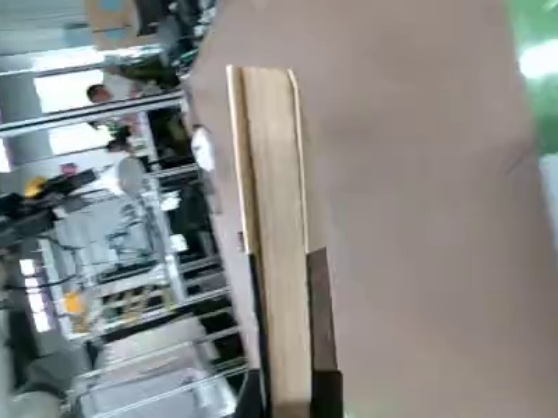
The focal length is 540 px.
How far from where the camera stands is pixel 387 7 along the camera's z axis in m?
0.51

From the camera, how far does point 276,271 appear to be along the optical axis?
0.13 metres

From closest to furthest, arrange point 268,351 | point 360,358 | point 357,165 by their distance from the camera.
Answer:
point 268,351 → point 357,165 → point 360,358

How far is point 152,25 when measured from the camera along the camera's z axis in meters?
1.69

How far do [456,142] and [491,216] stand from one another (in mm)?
70

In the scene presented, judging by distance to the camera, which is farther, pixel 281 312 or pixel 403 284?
pixel 403 284

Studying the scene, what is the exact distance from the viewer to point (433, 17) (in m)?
0.44

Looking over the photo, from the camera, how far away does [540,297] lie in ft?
1.27

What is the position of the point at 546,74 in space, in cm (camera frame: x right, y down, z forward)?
(14.6, -7.3, 28.1)

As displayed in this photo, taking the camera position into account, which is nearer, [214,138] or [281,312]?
[281,312]

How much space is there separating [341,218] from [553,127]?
480 millimetres

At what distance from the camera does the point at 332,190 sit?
0.76 meters

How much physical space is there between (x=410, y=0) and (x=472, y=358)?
337 mm

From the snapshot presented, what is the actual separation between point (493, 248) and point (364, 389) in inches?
18.50

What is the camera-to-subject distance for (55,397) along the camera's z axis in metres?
1.16

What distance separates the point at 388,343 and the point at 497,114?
391 mm

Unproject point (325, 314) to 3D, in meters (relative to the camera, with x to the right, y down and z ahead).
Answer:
(0.015, 0.034, 0.173)

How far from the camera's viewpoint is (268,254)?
0.438ft

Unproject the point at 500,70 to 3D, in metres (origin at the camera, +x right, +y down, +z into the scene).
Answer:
(0.160, -0.101, 0.377)

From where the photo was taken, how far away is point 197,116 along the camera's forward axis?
1761mm

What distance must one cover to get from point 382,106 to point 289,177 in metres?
0.45

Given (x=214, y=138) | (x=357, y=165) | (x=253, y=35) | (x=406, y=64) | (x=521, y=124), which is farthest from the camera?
(x=214, y=138)

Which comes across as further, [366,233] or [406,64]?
[366,233]
